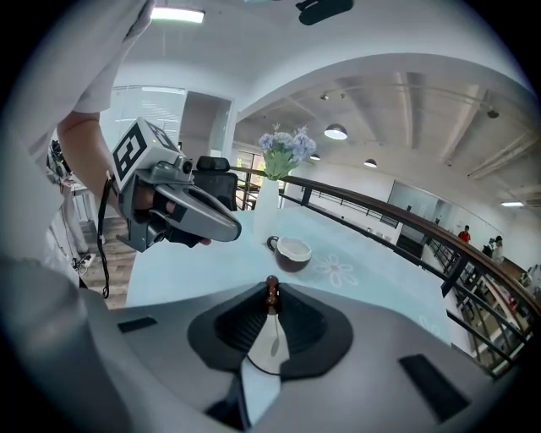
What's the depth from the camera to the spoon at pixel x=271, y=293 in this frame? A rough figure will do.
0.1 m
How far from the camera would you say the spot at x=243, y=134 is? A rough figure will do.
4.3 m
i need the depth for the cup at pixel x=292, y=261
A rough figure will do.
0.3 m
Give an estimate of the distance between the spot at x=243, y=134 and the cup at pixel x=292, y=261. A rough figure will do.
5.2 m
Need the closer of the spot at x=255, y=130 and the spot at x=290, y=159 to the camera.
the spot at x=290, y=159
